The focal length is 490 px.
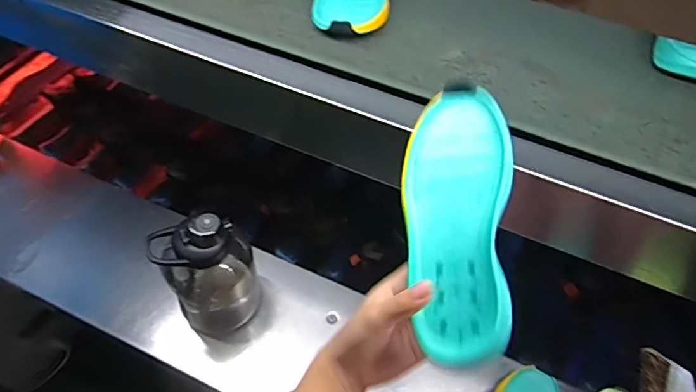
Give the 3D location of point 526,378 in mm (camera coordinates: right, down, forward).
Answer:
(265, 272, 730)

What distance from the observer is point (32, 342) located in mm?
1220

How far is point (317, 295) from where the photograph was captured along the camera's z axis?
844 mm

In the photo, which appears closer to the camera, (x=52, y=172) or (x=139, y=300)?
(x=139, y=300)

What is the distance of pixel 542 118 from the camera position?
0.53 m

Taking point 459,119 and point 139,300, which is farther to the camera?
point 139,300

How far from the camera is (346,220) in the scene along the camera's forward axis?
909 millimetres

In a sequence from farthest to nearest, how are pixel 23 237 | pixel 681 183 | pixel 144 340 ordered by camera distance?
pixel 23 237
pixel 144 340
pixel 681 183

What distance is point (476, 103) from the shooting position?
15.94 inches

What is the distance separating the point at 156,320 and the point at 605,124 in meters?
0.72

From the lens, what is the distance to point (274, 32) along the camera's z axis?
1.944 ft

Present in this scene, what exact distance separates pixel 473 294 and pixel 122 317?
25.51 inches

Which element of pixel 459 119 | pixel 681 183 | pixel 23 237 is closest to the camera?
pixel 459 119

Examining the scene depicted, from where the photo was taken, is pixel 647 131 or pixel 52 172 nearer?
pixel 647 131

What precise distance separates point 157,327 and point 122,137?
43.4 centimetres

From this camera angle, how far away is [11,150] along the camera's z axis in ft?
3.37

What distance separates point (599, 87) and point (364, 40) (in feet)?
0.91

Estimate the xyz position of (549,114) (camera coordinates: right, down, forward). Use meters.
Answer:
(0.217, -0.088, 0.529)

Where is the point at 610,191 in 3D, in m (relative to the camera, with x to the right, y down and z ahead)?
(0.245, -0.004, 0.459)

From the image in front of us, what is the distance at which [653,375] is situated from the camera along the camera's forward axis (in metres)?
0.35

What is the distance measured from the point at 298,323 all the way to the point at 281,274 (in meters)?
0.09

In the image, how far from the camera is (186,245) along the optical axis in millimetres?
653

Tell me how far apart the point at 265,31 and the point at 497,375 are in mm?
631
